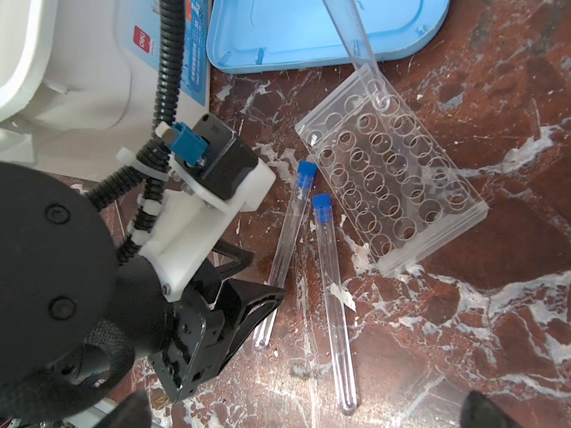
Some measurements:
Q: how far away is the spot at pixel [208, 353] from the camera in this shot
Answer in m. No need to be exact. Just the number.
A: 0.19
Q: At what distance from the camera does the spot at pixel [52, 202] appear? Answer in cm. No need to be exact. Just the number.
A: 10
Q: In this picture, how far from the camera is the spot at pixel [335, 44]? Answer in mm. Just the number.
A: 289
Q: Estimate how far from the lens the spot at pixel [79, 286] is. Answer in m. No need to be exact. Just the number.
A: 0.10
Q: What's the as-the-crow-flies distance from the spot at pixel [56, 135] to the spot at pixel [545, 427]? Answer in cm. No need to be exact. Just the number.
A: 39
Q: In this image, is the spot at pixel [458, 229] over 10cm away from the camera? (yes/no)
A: yes
